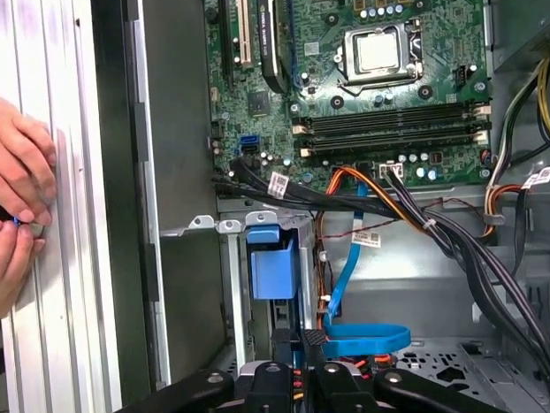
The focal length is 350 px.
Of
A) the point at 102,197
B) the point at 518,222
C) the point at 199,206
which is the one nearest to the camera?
the point at 518,222

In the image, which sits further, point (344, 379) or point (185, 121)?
point (185, 121)

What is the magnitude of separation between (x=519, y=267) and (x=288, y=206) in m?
0.162

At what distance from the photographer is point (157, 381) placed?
190 mm

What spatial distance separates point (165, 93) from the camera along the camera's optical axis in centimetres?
22.3

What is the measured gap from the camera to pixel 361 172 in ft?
0.907

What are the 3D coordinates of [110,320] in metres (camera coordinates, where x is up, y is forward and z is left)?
(-0.129, 0.391, 0.186)

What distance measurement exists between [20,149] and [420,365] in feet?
1.460

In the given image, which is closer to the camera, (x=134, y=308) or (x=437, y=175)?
(x=134, y=308)

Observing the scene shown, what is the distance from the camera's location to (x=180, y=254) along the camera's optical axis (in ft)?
0.840

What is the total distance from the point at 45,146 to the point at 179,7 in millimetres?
224

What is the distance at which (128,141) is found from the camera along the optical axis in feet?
0.607

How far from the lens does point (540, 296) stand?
0.291 metres

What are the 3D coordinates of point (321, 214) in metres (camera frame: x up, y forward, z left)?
(-0.006, 0.272, -0.036)

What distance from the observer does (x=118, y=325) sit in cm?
18.8

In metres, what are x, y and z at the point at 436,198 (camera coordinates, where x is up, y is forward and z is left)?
(0.007, 0.310, -0.143)

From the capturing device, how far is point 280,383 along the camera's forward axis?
0.108 m

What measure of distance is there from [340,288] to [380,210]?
0.233 ft

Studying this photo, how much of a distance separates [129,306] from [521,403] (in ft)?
0.833

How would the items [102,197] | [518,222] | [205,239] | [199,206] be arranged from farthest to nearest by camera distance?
[102,197] > [205,239] > [199,206] > [518,222]

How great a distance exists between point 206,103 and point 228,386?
26.2 cm

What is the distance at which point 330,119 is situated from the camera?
1.028ft
